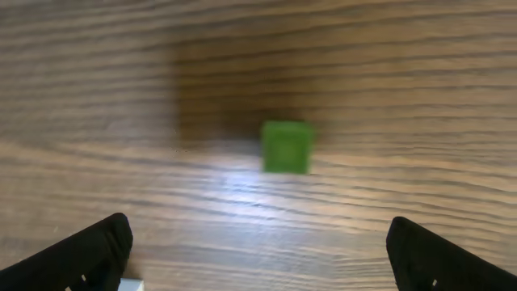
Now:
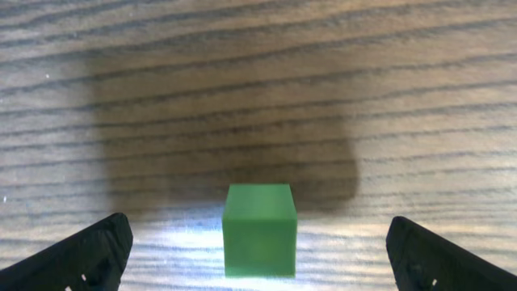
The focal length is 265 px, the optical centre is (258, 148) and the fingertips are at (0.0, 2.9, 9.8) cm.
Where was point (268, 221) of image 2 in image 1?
[293, 132]
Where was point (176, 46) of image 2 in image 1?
[238, 24]
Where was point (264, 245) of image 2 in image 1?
[290, 150]
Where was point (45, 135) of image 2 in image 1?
[145, 80]
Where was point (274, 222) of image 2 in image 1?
[297, 133]
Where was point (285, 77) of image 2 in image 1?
[308, 47]
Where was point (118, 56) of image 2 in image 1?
[200, 30]
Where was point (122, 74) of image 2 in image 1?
[200, 42]
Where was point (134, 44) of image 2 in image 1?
[211, 22]
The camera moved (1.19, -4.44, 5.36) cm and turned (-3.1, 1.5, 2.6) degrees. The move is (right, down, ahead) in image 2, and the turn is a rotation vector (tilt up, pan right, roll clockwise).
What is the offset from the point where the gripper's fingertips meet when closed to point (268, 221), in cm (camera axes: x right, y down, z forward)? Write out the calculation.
Same point in image 1: (293, 132)
Lens distortion: small
Without the rotation = (293, 132) rotated by (3.1, -1.5, -2.6) degrees = (285, 116)
Parallax in y = 116 - 221 = -105 px
Pixels from centre = 116 - 148 = -32 px
Depth = (focal length * move down - pixels from centre * move ahead) / parallax = (265 * (-4.44) - (-32) * 5.36) / (-105) = (-1176.6 - (-171.52)) / (-105) = -1005.08 / (-105) = 9.6 cm
Right of the camera = (x - centre x) * depth / focal length = (268 - 258) * 9.6 / 265 = 0.4 cm
Down from the camera = (y - centre y) * depth / focal length = (221 - 148) * 9.6 / 265 = 2.6 cm
Offset = (right, down, depth) - fingertips = (0.4, 2.6, 9.6) - (0.0, 2.9, 9.8) = (0.4, -0.3, -0.2) cm
If I closed now, would that point be between the fingertips? yes
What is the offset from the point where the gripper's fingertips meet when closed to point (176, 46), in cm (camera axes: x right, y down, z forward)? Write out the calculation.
Same point in image 1: (238, 24)
Lens distortion: small
Without the rotation = (238, 24) rotated by (3.1, -1.5, -2.6) degrees = (224, 7)
Parallax in x = 224 - 176 = 48 px
Pixels from centre = 224 - 258 = -34 px
Depth = (focal length * move right - pixels from centre * move ahead) / parallax = (265 * 1.19 - (-34) * 5.36) / 48 = (315.35 - (-182.24)) / 48 = 497.59 / 48 = 10.4 cm
Right of the camera = (x - centre x) * depth / focal length = (176 - 258) * 10.4 / 265 = -3.2 cm
Down from the camera = (y - centre y) * depth / focal length = (46 - 148) * 10.4 / 265 = -4.0 cm
Offset = (right, down, depth) - fingertips = (-3.2, -4.0, 10.4) - (0.0, 2.9, 9.8) = (-3.2, -6.9, 0.6) cm
If I closed now, would that point be between the fingertips? no
